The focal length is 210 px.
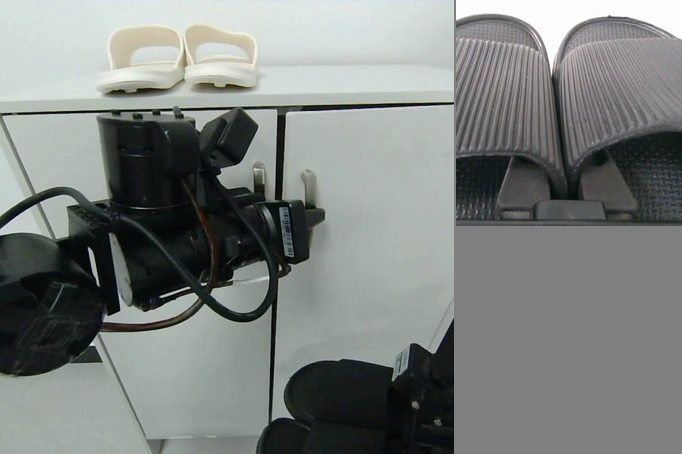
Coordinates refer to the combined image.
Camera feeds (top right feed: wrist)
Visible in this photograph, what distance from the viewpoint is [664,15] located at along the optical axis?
33.8 cm

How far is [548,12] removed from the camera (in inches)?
14.54

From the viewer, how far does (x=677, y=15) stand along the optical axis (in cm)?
33.6

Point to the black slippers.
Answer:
[466, 101]

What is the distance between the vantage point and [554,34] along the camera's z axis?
0.39m
